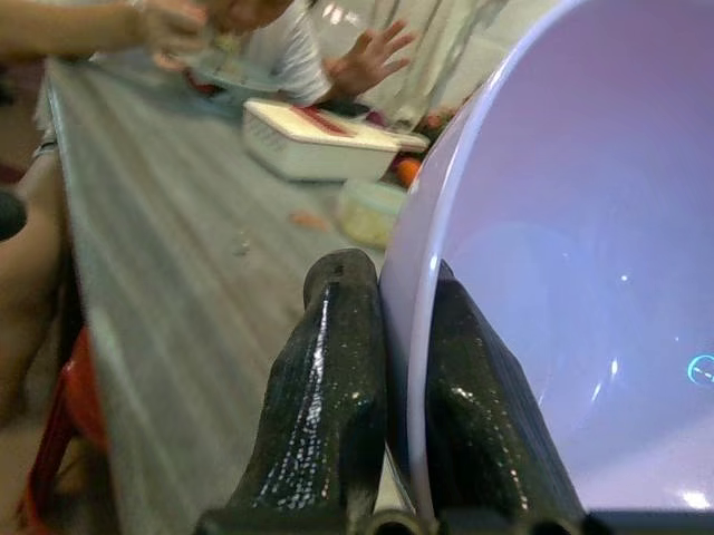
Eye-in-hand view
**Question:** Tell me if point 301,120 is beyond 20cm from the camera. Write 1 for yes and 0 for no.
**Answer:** 1

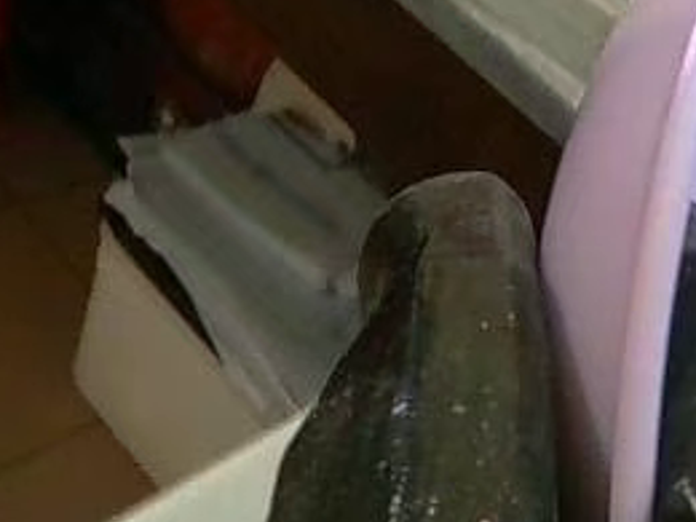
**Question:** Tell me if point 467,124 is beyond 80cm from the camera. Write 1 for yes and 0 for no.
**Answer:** 0

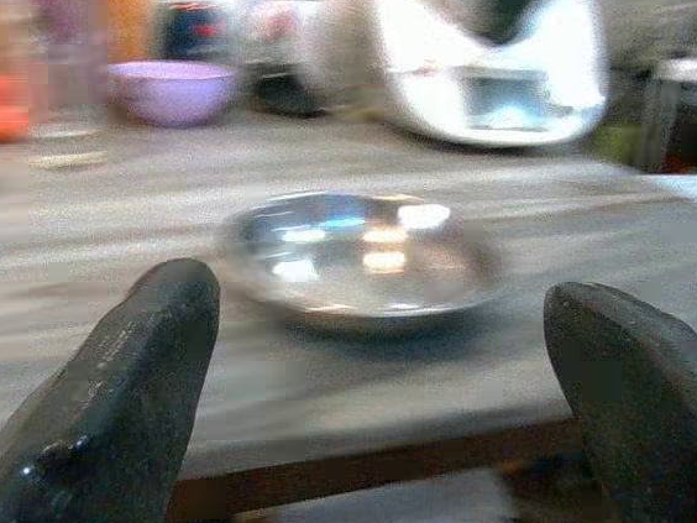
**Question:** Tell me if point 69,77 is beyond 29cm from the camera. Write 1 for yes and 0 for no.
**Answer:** 1

